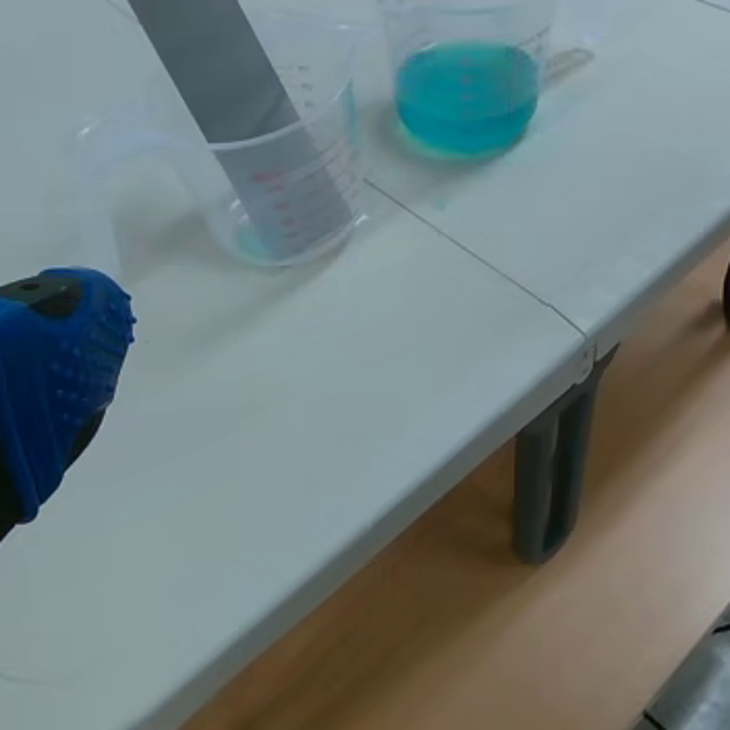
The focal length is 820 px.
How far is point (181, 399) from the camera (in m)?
0.343
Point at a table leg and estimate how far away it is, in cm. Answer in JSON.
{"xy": [552, 442], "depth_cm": 41.2}
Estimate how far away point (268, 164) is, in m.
0.341
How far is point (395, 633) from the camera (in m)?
0.489
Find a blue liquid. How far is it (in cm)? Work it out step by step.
Pixel: (465, 98)
Edge pixels: (397, 99), (536, 99)
Size in the image = 536 - 397 = 139 px
Physical size ~ 7.2 cm
Depth = focal length * physical size / size in the image = 820 * 7.2 / 139 = 42.5 cm
